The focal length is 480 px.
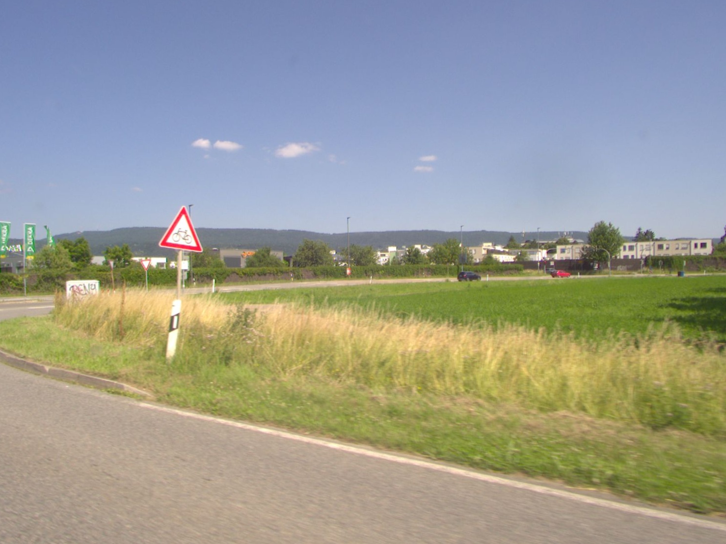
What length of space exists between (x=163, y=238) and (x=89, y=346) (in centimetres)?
333

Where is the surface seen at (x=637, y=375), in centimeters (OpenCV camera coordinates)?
(368, 134, 668)

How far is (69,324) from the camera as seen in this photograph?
1339 cm

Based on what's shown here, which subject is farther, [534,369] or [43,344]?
[43,344]

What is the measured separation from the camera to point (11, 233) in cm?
6576

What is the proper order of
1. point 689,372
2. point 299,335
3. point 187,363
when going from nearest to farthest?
1. point 689,372
2. point 187,363
3. point 299,335

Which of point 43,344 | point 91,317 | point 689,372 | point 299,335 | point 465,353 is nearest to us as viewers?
point 689,372

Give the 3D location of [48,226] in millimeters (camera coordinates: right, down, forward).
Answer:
(-47995, -6700, 71188)

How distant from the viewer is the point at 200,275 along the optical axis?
6275 centimetres

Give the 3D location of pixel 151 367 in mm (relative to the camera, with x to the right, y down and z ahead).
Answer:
(-3129, 1355, 6955)

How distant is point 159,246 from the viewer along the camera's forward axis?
7898 millimetres

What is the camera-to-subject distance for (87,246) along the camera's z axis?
73870 mm

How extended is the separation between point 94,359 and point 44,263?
56.1m

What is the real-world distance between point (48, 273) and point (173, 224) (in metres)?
51.0

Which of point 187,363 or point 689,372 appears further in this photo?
point 187,363

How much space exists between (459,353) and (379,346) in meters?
1.29

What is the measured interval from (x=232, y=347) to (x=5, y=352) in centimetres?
509

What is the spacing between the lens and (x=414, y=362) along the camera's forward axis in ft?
22.7

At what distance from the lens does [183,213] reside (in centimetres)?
819

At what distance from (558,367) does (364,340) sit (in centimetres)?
294

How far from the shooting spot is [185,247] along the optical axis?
822cm

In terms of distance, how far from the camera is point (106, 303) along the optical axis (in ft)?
39.7

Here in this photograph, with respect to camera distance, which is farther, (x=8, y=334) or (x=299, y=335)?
(x=8, y=334)
